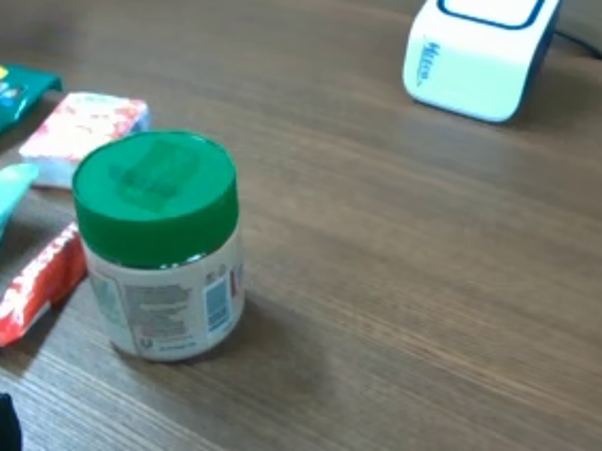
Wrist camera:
- Can the hand, opened 2.8 centimetres, get around the green cap seen at x=154, y=184? (yes/no)
- No
- What distance is the green cap seen at x=154, y=184 from the camera at?
- 27.4 centimetres
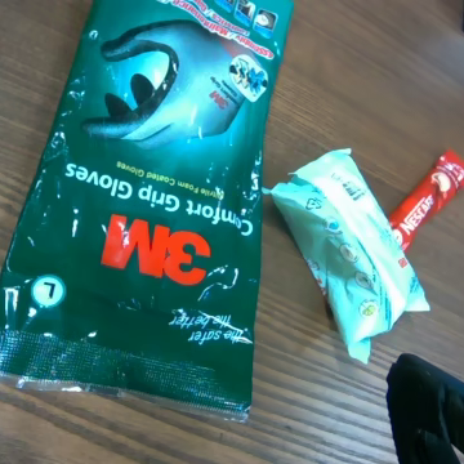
- Can the hand, opened 3.2 centimetres, get around the pale green packet seen at x=326, y=201? (yes/no)
- No
- What distance is the green glove pack seen at x=123, y=317 from the camera at?
- 21.2 centimetres
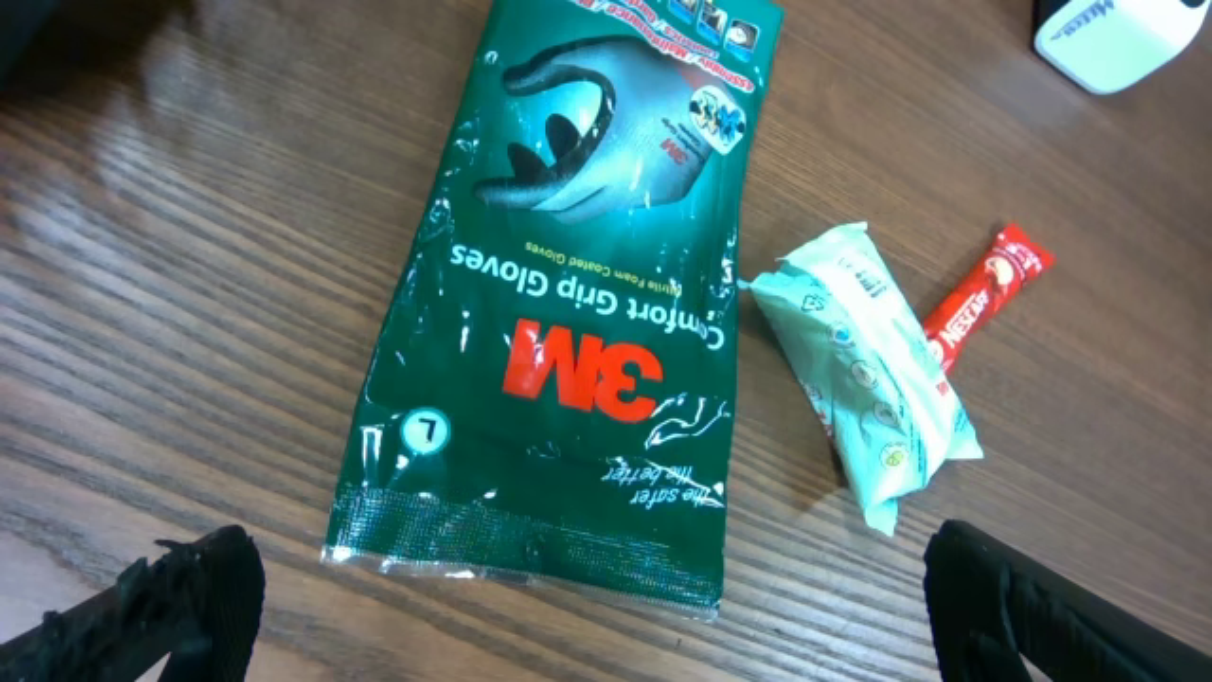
- What distance is the green glove pack seen at x=536, y=466 from the camera at?
- 21.4 centimetres
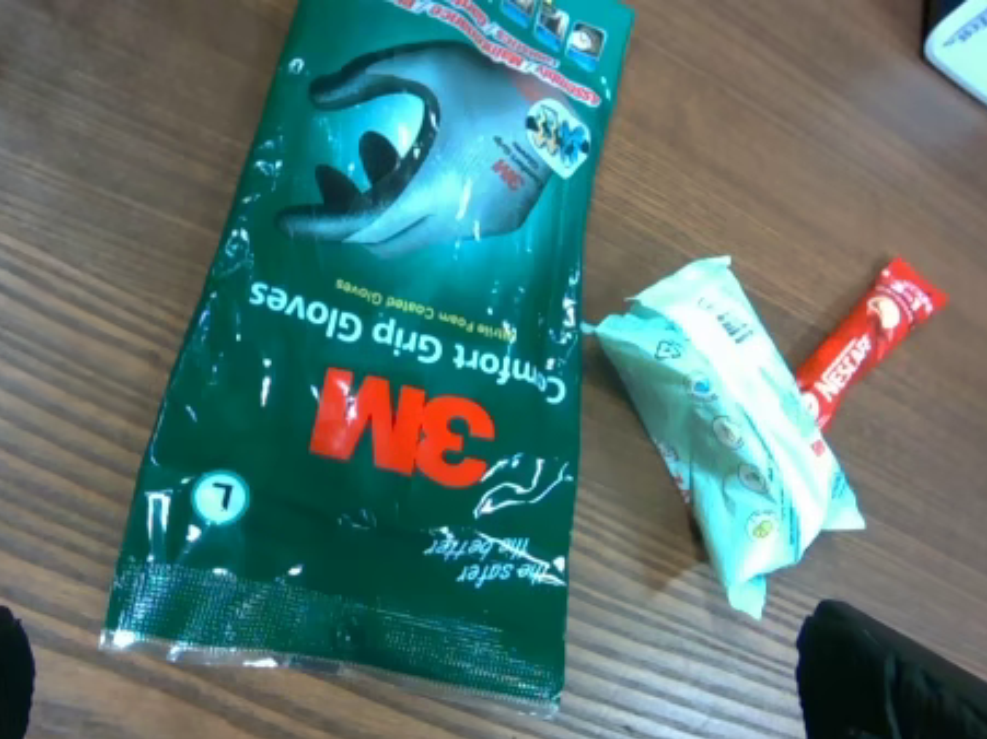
- What distance is the pale green packet seen at x=688, y=346 from the camera at?
- 25.5 centimetres
